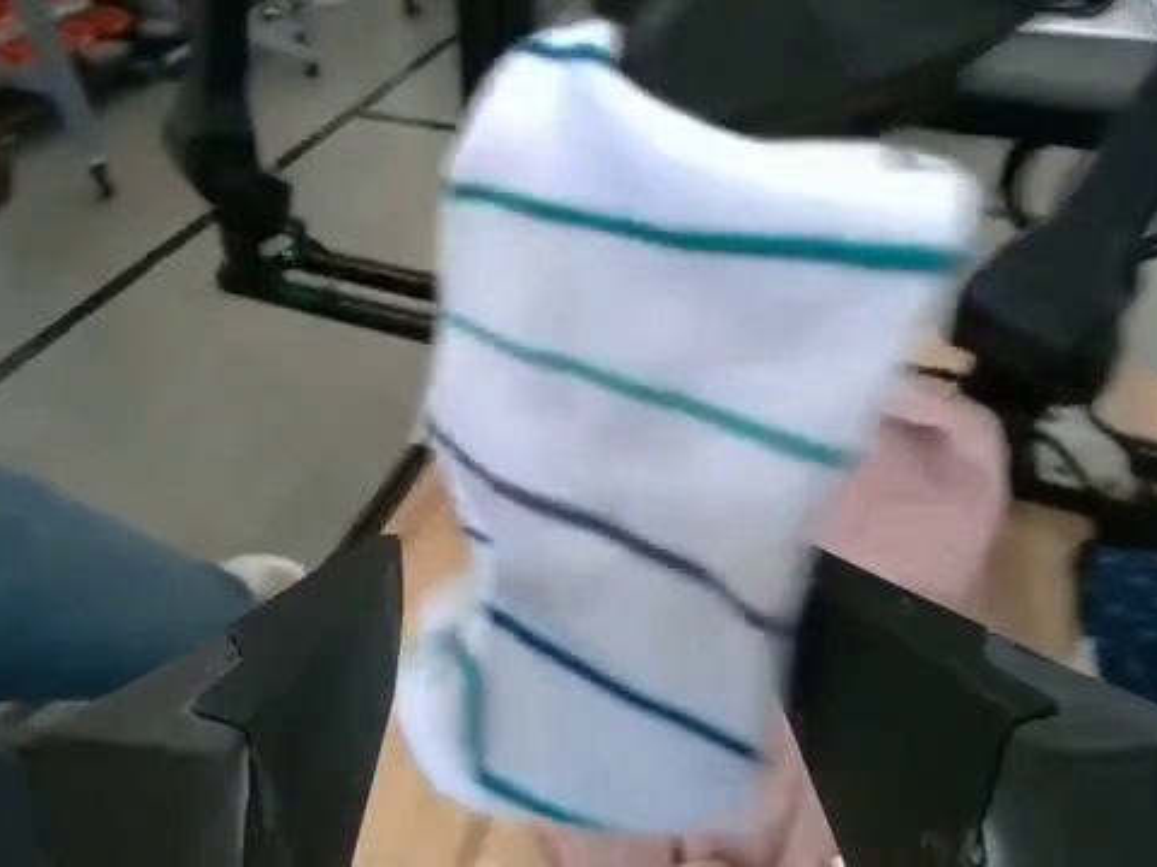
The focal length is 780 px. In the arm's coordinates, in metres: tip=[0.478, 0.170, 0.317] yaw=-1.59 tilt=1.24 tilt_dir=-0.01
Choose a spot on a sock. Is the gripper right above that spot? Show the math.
Sock: at (676, 422)
Where the gripper would land: (576, 569)
Gap right in the image ≈ 0.011 m
Gap up in the image ≈ -0.001 m
Image right, in the arm's axes = (cos(yaw), sin(yaw)) = (cos(-1.59), sin(-1.59)) = (-0.019, -1.000)
Image up, in the arm's axes = (-sin(yaw), cos(yaw)) = (1.000, -0.019)
Move = gap right · image right + gap up · image up = 0.011 · (-0.019, -1.000) + (-0.001) · (1.000, -0.019) = (-0.001, -0.011) m
Target = tip + move = (0.478, 0.170) + (-0.001, -0.011) = (0.477, 0.159) m
Distance to move = √((-0.001)² + (-0.011)²) = 0.011 m
Lined up (within 0.02 m)? 0.011 < 0.02, so yes
